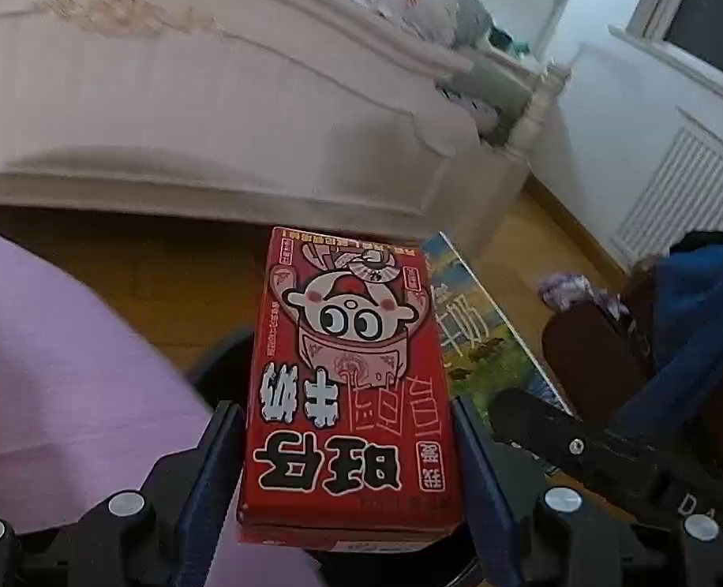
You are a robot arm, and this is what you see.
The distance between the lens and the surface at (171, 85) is 78 cm.
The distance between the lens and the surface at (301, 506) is 9 cm.
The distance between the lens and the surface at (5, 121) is 69 cm.
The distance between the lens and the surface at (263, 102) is 86 cm.
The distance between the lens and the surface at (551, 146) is 217 cm.
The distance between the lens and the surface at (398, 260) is 14 cm.
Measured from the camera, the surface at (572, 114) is 204 cm away.
